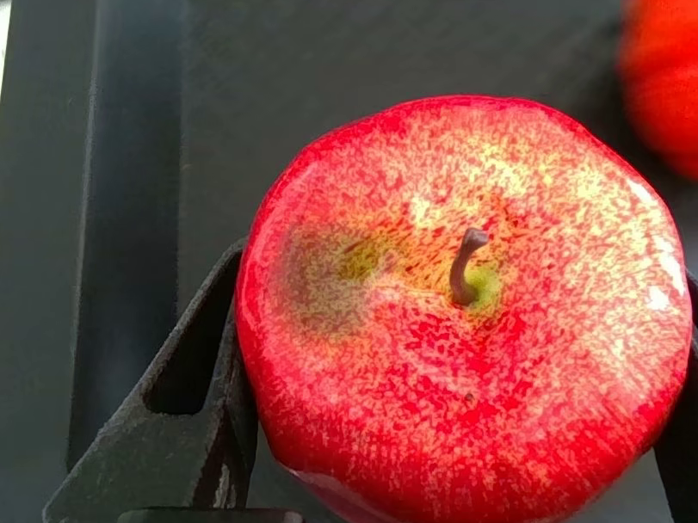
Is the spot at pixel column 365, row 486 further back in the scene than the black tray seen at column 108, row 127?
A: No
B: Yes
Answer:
A
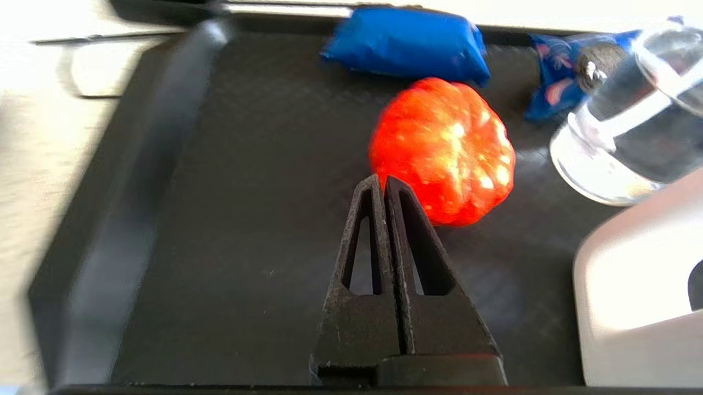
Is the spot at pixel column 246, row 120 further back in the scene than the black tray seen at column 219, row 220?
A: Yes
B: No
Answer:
A
